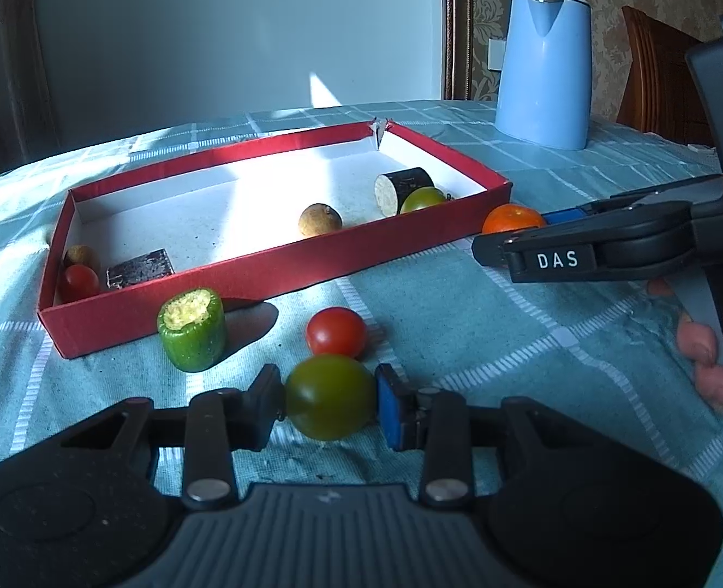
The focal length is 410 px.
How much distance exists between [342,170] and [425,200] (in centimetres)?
13.8

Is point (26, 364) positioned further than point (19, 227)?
No

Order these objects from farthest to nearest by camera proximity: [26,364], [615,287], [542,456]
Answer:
[615,287], [26,364], [542,456]

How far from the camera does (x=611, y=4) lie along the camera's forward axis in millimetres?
869

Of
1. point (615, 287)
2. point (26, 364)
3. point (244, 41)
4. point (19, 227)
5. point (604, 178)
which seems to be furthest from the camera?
point (244, 41)

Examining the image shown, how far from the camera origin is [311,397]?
0.133 m

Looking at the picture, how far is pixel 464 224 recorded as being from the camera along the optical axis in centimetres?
27.2

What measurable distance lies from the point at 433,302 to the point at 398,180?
10.5 cm

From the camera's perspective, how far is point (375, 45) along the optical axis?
39.07 inches

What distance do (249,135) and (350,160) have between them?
0.165m

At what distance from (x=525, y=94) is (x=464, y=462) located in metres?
0.572

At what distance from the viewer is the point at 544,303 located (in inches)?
8.75

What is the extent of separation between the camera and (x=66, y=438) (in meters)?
0.066

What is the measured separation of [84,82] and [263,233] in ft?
3.872

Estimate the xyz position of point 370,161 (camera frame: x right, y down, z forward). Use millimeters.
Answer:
(10, -134, 398)

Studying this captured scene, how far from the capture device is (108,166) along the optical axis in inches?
16.61

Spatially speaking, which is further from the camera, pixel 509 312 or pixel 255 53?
pixel 255 53

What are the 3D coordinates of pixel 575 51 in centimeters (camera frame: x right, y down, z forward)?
(30.9, -33.0, 43.6)

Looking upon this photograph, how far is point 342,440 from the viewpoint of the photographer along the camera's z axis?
15.2cm

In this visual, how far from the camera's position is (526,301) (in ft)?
0.739

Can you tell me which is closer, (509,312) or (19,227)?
(509,312)

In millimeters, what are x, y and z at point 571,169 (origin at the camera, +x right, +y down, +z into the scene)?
(249, -142, 417)

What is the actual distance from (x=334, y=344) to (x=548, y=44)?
20.58 inches
